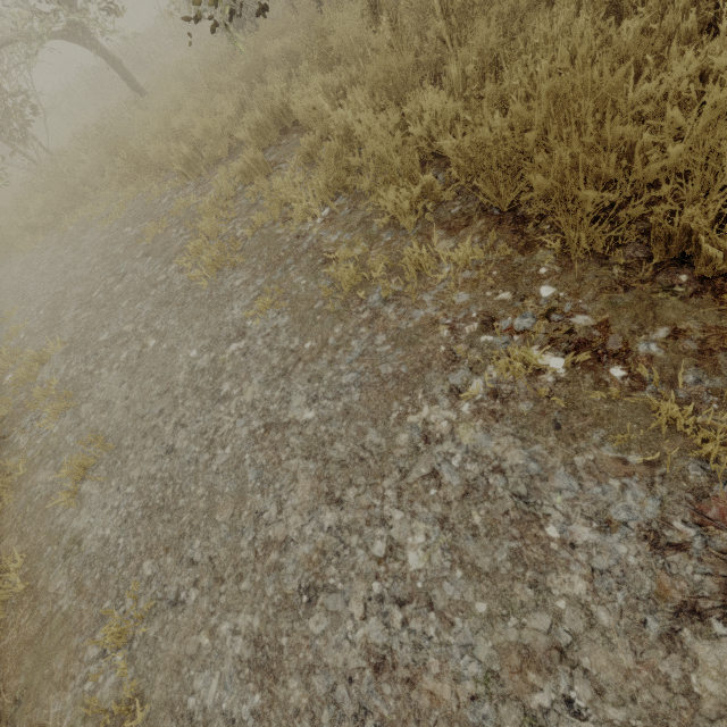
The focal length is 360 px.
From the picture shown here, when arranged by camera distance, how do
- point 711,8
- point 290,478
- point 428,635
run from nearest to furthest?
1. point 428,635
2. point 290,478
3. point 711,8

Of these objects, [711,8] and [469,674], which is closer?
[469,674]

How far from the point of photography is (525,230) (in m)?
2.30

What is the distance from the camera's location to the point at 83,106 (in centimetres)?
1934

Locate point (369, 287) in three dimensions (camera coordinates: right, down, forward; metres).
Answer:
(0.05, -0.55, 2.64)

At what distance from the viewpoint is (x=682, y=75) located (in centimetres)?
209

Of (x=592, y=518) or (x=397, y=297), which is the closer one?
(x=592, y=518)

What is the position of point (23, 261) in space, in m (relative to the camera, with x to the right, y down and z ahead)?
(-7.75, -2.32, 8.28)

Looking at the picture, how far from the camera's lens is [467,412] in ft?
5.93

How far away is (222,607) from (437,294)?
209cm

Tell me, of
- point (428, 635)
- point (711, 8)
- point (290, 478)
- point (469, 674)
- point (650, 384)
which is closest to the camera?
point (469, 674)

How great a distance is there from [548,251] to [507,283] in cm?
30

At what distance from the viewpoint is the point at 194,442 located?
2543 millimetres

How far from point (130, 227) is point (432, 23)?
5.40 m

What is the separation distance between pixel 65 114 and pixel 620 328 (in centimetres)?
2730

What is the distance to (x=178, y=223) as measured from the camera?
17.0ft

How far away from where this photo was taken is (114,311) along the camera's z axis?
4430mm

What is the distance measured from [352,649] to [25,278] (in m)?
9.36

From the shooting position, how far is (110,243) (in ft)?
20.0

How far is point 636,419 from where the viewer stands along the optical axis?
4.87ft

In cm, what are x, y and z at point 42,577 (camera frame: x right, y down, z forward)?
(-217, 145, 246)

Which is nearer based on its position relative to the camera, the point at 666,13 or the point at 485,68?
the point at 666,13

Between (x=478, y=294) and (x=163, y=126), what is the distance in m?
7.68
